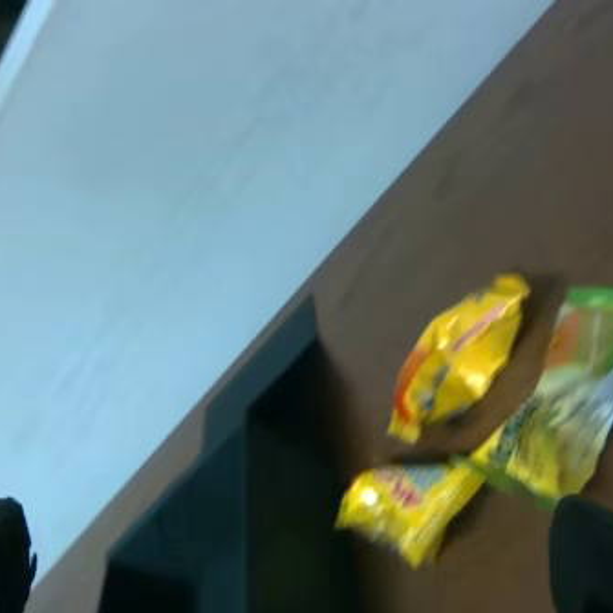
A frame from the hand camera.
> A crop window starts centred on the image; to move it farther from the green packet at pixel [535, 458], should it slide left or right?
Left
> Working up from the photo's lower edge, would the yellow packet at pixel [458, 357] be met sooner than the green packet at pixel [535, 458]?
No
